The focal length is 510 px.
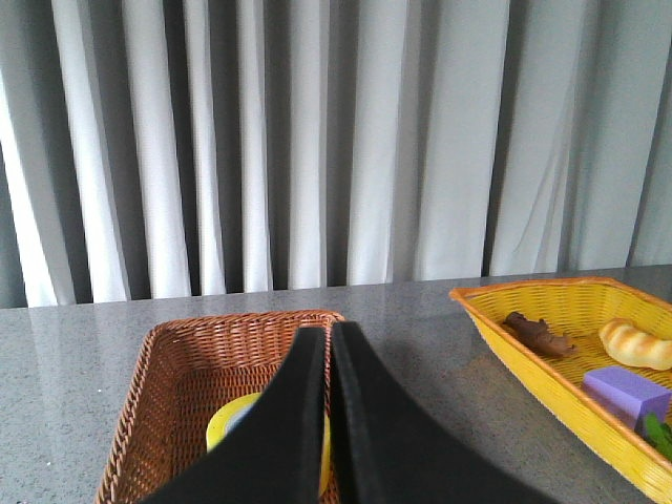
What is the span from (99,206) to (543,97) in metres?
0.703

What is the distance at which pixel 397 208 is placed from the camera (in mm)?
858

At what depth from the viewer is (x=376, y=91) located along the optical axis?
77.6 cm

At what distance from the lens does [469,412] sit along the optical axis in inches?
23.02

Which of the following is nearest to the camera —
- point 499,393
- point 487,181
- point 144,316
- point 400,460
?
point 400,460

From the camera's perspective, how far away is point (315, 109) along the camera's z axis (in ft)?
2.537

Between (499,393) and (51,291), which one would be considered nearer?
(499,393)

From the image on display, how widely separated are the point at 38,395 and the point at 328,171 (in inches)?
19.39

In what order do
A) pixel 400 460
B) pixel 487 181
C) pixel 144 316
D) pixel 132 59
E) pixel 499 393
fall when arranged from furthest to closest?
pixel 487 181 > pixel 144 316 > pixel 132 59 > pixel 499 393 > pixel 400 460

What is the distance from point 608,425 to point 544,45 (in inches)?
22.08

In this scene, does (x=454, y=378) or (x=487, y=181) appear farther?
(x=487, y=181)

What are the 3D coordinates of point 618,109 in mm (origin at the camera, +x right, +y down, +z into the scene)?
(456, -193, 839)

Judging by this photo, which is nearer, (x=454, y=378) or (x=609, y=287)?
(x=454, y=378)

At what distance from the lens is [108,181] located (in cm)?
76.4

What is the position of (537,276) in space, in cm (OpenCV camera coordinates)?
(36.2, 8.6, 93.4)

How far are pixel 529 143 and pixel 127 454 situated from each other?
0.716m

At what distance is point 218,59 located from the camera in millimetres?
745

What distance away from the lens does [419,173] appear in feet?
2.837

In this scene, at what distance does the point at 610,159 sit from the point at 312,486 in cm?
93.9

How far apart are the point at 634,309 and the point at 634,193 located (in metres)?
0.256

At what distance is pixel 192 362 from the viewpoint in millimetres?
626

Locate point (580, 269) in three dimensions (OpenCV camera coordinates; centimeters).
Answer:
(45.0, 7.5, 95.8)

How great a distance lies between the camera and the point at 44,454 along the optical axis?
506 mm
